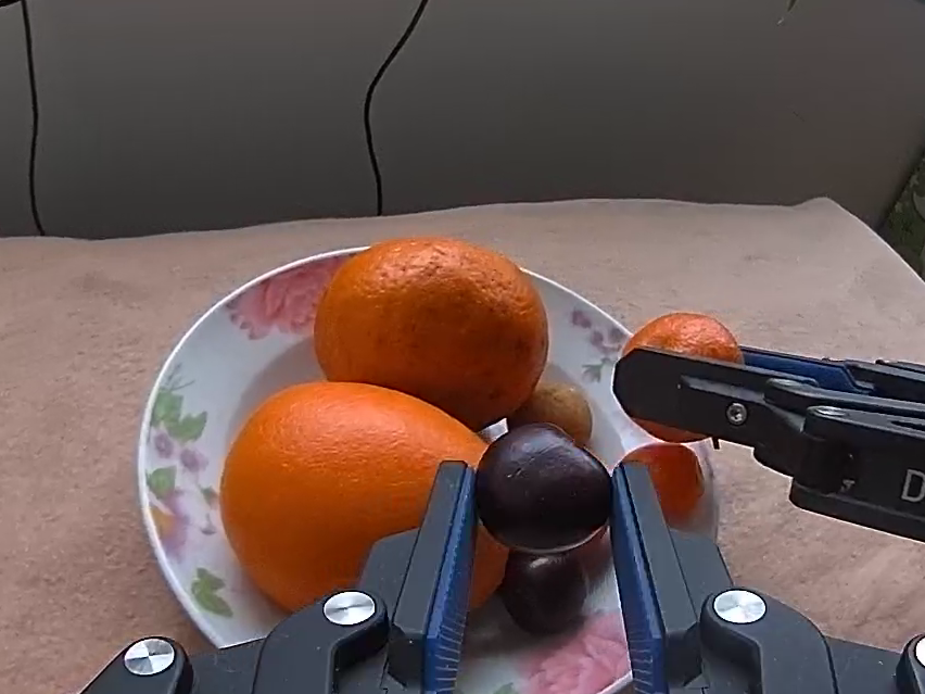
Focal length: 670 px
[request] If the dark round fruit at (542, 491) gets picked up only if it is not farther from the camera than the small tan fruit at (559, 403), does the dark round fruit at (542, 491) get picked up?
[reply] yes
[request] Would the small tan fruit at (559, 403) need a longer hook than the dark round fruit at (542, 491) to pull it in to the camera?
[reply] yes
